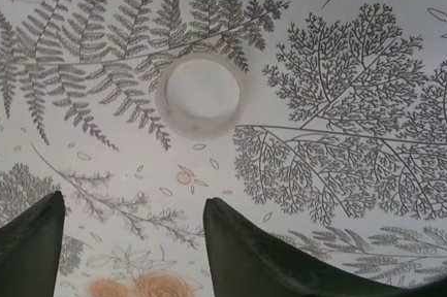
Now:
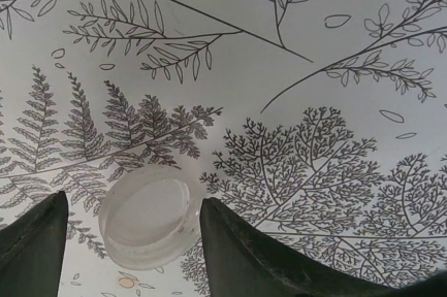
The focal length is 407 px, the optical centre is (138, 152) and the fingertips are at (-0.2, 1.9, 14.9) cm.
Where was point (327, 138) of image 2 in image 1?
[378, 35]
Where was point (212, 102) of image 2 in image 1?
out of view
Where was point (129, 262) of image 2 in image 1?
[189, 154]
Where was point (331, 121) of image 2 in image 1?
[383, 17]
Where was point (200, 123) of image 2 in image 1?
[269, 16]
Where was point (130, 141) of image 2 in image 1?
[208, 31]
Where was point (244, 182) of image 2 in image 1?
[300, 76]
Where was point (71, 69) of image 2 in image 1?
out of view
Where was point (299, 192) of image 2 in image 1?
[349, 89]
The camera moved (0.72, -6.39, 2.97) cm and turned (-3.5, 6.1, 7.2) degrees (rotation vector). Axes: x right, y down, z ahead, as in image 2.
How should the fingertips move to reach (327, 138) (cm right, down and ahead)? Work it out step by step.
Same point in image 1: (378, 35)
Lens distortion: small
Corrected for the turn = (378, 35) rotated by (3.5, -6.1, -7.2) degrees = (310, -11)
Disparity in y = -11 - 138 = -149 px
Pixels from centre = -11 - 152 = -163 px
Depth = (focal length · move down - pixels from centre · move ahead) / disparity = (407 · (-6.39) - (-163) · 2.97) / (-149) = (-2600.73 - (-484.11)) / (-149) = -2116.62 / (-149) = 14.2 cm
Right of the camera = (x - centre x) · depth / focal length = (327 - 138) · 14.2 / 407 = 6.6 cm
Down from the camera = (y - centre y) · depth / focal length = (138 - 152) · 14.2 / 407 = -0.5 cm
Offset = (right, down, depth) - fingertips = (6.6, -0.5, 14.2) - (-0.2, 1.9, 14.9) = (6.8, -2.4, -0.7) cm
Between the fingers? no
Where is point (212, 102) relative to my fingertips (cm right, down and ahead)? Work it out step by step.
Same point in image 1: out of view, so can't triangulate
Depth ≈ 13.8 cm
Right of the camera = (x - centre x) · depth / focal length = (212 - 138) · 13.8 / 407 = 2.5 cm
Down from the camera = (y - centre y) · depth / focal length = (102 - 152) · 13.8 / 407 = -1.7 cm
Offset = (right, down, depth) - fingertips = (2.5, -1.7, 13.8) - (-0.2, 1.9, 14.9) = (2.7, -3.6, -1.1) cm
Between the fingers? no
